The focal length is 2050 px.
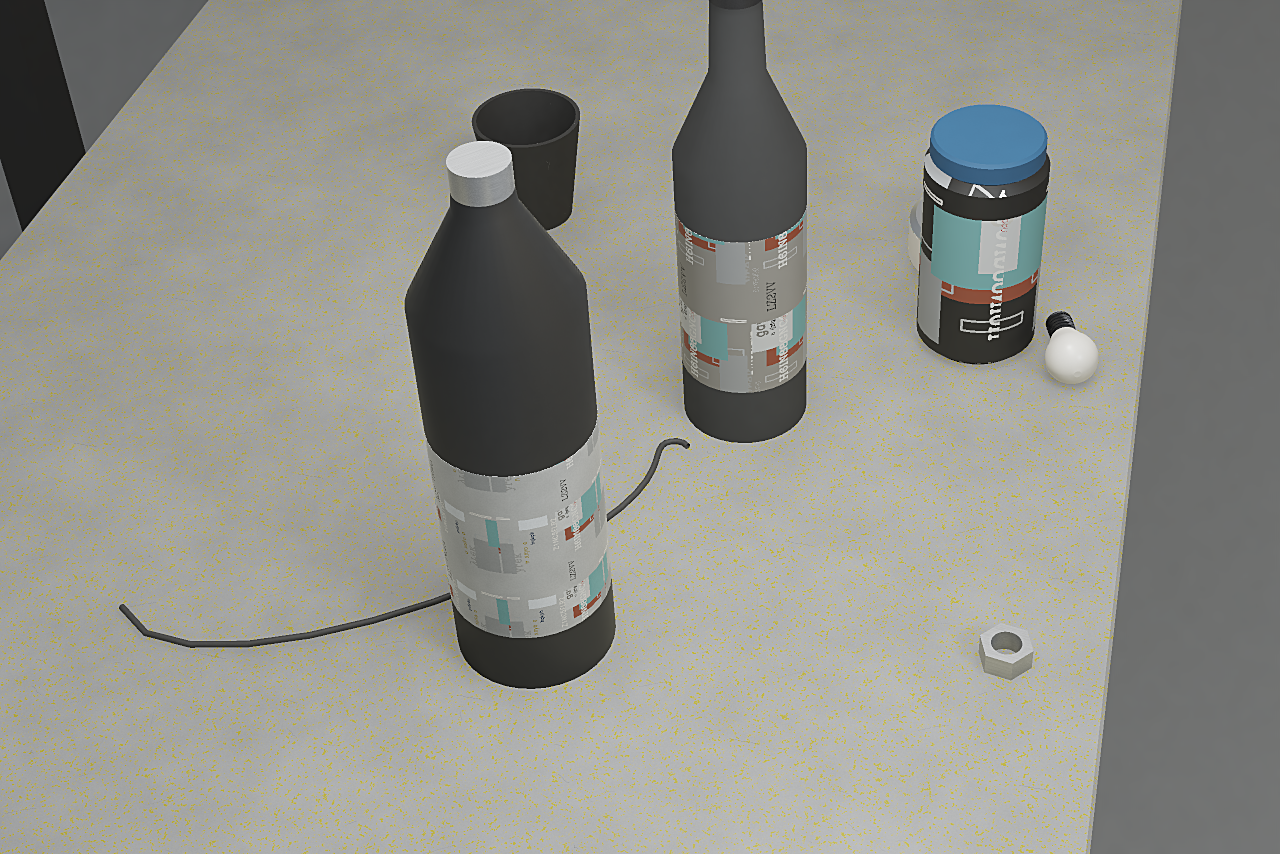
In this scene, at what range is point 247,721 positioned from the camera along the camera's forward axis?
3.596ft

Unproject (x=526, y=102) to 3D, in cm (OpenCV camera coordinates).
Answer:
(-7.9, -22.5, 142.0)

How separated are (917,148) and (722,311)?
0.357 m

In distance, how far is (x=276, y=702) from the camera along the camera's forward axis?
1105 mm

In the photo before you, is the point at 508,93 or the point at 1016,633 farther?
the point at 508,93

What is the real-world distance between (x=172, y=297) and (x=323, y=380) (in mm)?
148

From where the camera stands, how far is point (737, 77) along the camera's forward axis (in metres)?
1.101

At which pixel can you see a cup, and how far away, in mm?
[538, 162], 1373 mm

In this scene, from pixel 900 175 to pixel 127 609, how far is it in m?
0.624

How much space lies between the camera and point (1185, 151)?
3105mm

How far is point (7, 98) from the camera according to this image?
9.303 feet

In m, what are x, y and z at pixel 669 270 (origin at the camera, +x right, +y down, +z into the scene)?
(0.020, -0.105, 1.380)

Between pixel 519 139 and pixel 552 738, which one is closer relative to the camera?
pixel 552 738

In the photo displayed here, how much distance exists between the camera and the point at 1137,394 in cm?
126.0

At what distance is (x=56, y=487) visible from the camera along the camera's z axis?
1246 mm

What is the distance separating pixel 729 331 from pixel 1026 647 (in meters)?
0.252

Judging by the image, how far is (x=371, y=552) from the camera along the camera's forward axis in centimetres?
118.9
